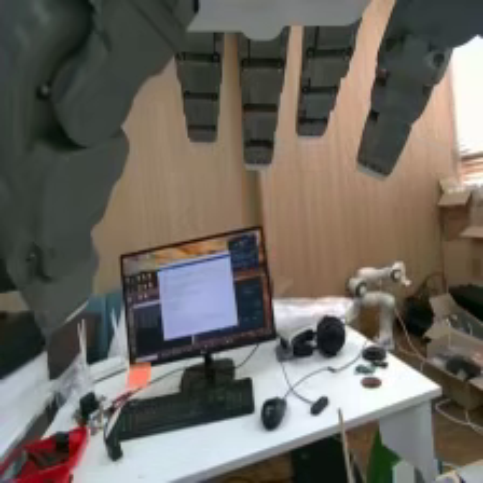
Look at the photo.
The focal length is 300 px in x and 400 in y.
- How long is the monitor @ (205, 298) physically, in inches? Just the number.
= 20.6
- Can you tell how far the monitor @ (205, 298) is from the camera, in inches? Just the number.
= 41.8
